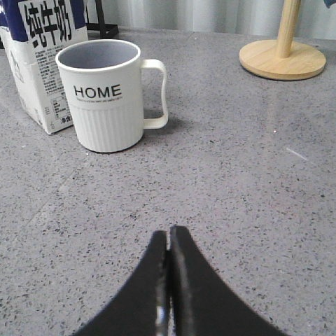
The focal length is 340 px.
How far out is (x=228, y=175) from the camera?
32.5 cm

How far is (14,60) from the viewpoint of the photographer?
359mm

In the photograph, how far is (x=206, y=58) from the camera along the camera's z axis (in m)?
0.545

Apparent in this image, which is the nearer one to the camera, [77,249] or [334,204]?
[77,249]

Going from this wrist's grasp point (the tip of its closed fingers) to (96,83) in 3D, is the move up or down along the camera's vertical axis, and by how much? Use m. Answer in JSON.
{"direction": "up", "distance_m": 0.102}

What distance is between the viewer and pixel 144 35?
0.643 m

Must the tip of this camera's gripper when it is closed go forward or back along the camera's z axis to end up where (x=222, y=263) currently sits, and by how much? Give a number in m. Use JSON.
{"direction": "forward", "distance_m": 0.132}

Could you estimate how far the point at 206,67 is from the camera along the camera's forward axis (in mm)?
519

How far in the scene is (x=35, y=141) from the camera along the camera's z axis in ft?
1.263

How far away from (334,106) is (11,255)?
37.8cm

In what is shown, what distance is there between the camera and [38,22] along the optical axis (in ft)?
1.051

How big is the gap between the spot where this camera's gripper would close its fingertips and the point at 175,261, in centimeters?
2.6

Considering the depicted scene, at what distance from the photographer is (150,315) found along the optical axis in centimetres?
6.9

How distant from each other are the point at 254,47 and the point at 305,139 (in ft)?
0.741

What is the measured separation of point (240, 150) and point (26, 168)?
0.713 feet

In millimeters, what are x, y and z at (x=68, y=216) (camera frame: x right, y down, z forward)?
(-84, 41, 291)

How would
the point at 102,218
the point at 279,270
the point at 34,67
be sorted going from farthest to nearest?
the point at 34,67
the point at 102,218
the point at 279,270

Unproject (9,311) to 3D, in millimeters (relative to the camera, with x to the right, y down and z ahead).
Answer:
(-103, 93, 227)

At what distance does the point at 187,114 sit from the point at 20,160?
0.194 metres

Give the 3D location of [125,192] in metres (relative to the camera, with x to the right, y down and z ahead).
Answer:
(-0.038, 0.023, 0.312)

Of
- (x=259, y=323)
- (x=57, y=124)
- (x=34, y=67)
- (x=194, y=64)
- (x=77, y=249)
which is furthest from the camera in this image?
(x=194, y=64)

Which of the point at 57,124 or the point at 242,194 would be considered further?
the point at 57,124

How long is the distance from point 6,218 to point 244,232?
0.650 ft

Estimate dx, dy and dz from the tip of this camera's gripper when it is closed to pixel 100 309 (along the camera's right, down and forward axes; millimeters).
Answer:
(-45, 62, 107)

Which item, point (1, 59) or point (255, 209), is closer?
point (255, 209)

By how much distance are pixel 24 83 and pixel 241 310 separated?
365mm

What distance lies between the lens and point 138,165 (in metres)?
0.344
